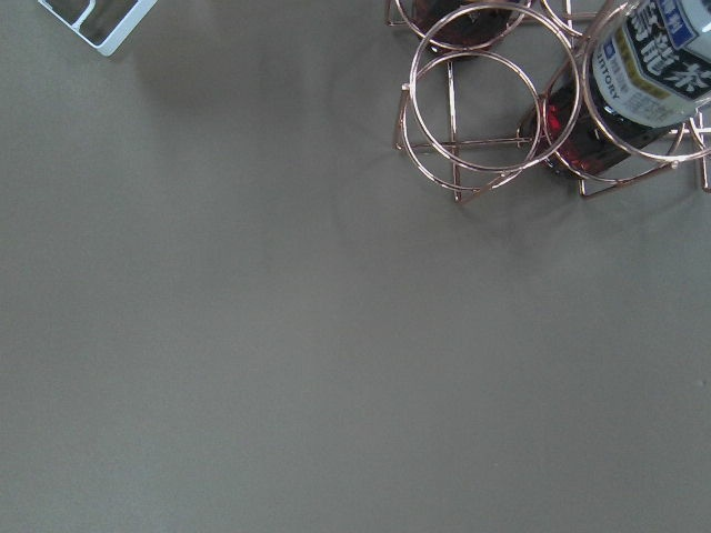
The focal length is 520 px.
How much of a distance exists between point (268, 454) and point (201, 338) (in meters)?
0.10

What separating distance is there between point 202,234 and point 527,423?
26.7 cm

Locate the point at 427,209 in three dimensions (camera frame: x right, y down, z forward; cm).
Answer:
(5.1, -4.3, 37.1)

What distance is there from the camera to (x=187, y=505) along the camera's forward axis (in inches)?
14.40

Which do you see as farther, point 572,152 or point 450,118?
point 450,118

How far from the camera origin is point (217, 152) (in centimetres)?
37.3

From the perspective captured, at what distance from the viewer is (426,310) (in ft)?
1.21

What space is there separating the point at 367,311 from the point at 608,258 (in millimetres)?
176

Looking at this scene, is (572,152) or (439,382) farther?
(439,382)

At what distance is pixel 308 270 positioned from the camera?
37.0 centimetres

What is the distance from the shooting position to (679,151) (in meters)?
0.37

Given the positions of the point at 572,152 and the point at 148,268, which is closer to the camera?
the point at 572,152

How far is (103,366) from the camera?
14.53 inches

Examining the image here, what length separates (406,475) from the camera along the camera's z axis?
36.4 cm

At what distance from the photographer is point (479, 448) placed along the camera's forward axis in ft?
1.20

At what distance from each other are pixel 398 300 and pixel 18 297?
0.897ft

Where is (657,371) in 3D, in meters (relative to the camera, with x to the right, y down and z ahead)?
(0.213, 0.072, 0.365)

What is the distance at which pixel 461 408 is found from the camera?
0.37 m

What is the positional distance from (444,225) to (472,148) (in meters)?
0.06

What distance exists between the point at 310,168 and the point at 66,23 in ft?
0.66

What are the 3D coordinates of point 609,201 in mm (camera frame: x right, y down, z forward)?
(181, -49, 370)
